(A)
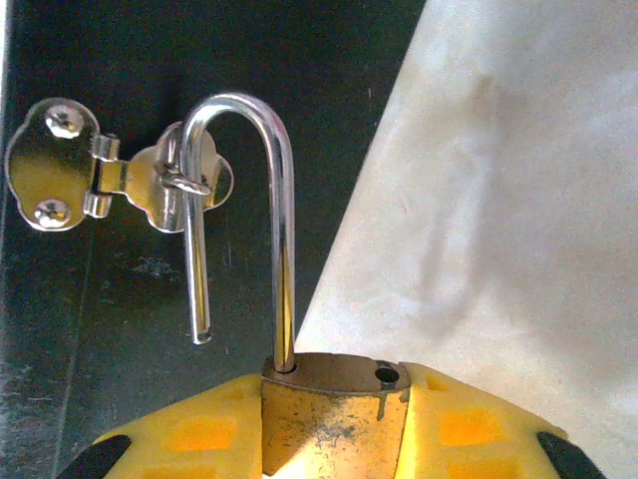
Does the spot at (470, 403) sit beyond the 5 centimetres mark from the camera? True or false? True
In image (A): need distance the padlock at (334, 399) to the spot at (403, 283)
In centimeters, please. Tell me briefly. Around 4.4 centimetres, point to point.
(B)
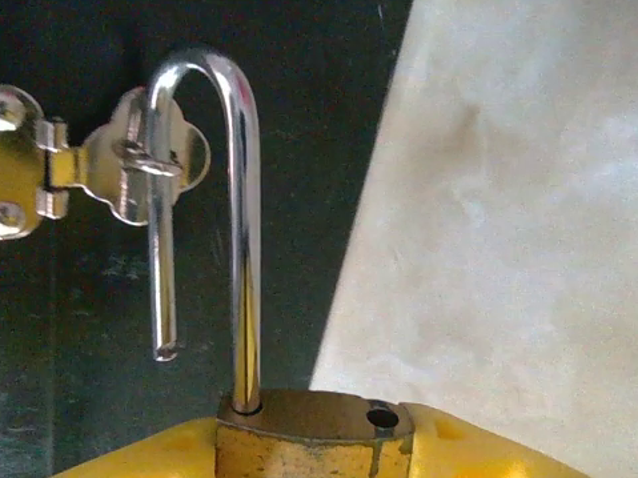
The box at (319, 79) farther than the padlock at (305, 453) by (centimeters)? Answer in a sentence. The gap is 3.6 centimetres.
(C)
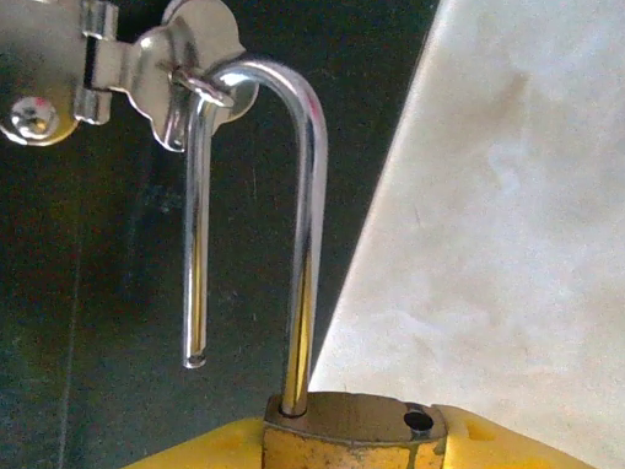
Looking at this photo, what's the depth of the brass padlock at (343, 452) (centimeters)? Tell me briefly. Maybe 7.4 centimetres.
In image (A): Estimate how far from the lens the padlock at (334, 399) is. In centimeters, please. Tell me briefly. About 7.6 centimetres.
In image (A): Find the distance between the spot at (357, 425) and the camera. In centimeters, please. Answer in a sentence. The spot at (357, 425) sits about 7.7 centimetres away.
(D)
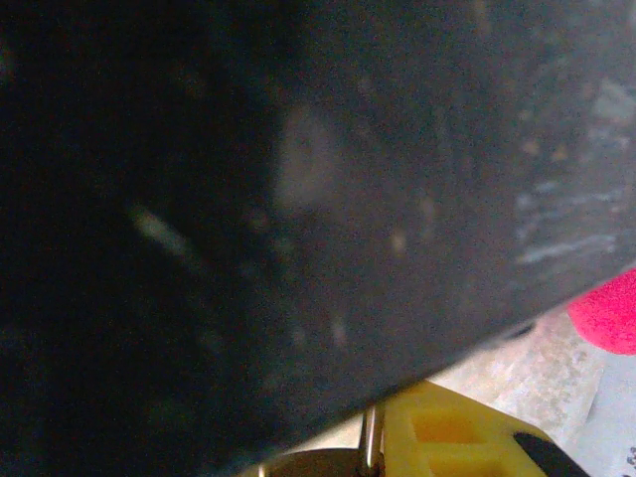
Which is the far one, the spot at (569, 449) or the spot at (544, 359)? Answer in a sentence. The spot at (569, 449) is more distant.
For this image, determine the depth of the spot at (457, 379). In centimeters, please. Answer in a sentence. The camera is 21.4 centimetres from the spot at (457, 379).
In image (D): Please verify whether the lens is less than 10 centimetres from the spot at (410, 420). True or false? True
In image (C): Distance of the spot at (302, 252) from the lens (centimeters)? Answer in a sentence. I'd estimate 8.0 centimetres.
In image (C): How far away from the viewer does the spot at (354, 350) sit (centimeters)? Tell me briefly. Estimated at 13.2 centimetres.
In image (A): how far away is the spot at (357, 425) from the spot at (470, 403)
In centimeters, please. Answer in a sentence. It's about 2.2 centimetres.
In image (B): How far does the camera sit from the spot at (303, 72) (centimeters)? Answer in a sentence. It's roughly 11.1 centimetres from the lens.
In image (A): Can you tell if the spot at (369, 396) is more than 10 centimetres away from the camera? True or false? False
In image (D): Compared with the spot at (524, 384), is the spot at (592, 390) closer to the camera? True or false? False
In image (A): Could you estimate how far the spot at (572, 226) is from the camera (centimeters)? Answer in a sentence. It's about 8.0 centimetres away.
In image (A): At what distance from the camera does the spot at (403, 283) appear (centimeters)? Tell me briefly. Around 10.9 centimetres.
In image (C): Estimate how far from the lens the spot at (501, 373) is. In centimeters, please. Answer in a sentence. The spot at (501, 373) sits about 10.1 centimetres away.
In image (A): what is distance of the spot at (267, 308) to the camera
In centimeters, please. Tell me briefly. About 13.6 centimetres from the camera.
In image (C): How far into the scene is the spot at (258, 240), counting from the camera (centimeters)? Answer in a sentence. It's roughly 12.1 centimetres from the lens.
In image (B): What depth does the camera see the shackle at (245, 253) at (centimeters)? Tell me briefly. Roughly 7.7 centimetres from the viewpoint.
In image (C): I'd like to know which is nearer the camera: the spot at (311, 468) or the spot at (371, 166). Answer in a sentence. The spot at (311, 468) is nearer.
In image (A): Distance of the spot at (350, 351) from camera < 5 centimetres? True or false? False
